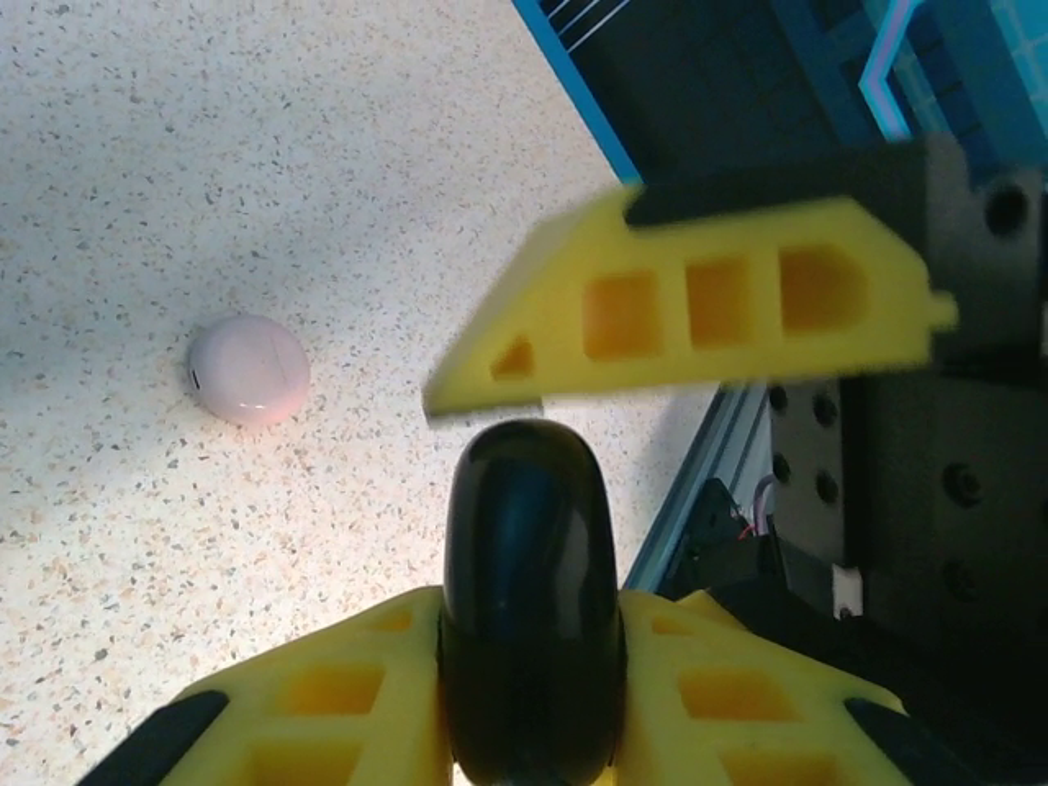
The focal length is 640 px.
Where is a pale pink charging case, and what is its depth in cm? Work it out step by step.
Position in the image: (249, 367)
Edges: (189, 370), (308, 370)
Apparent span = 308 − 189 = 119 px
Physical span ≈ 4.8 cm
Depth = focal length × physical span / apparent span = 640 × 4.8 / 119 = 25.8 cm
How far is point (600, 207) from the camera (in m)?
0.08
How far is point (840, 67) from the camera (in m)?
0.54
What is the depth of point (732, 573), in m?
0.43
